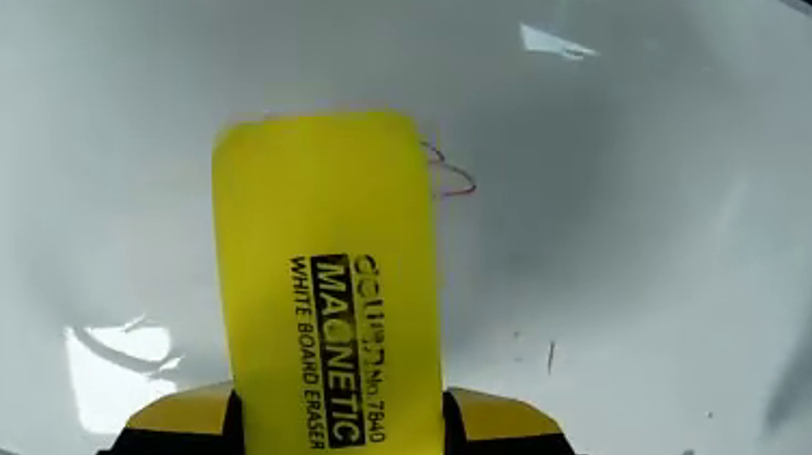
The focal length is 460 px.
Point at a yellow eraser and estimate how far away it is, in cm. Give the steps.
Position in the image: (320, 197)
Endpoints: (228, 338), (437, 326)
Apparent span = √((437 − 228)² + (338 − 326)²) = 209 px
Actual span ≈ 4.6 cm
Depth = focal length × actual span ÷ apparent span = 460 × 4.6 ÷ 209 = 10.1 cm
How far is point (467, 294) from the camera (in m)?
0.19
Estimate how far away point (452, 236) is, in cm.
18.8
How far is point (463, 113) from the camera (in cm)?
19.3
